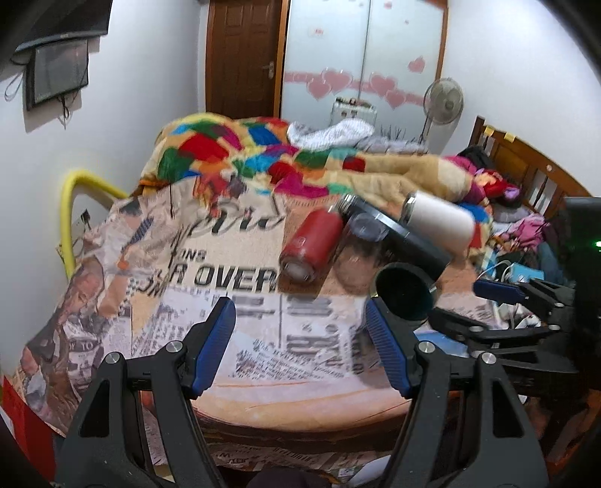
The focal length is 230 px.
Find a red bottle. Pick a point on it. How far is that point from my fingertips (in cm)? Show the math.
Where the fingertips would meet: at (300, 302), depth ≈ 13.1 cm
Red bottle: at (305, 256), depth ≈ 27.8 cm
Forward = object depth − fingertip depth = 27.8 − 13.1 = 14.7 cm
Right of the fingertips ≈ 0.5 cm
Down from the fingertips ≈ -1.7 cm
Distance = √(forward² + right² + down²) = √(14.7² + 0.5² + (-1.7)²) = 14.8 cm
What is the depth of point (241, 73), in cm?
206.5
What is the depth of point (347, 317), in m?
0.281
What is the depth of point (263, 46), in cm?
186.3
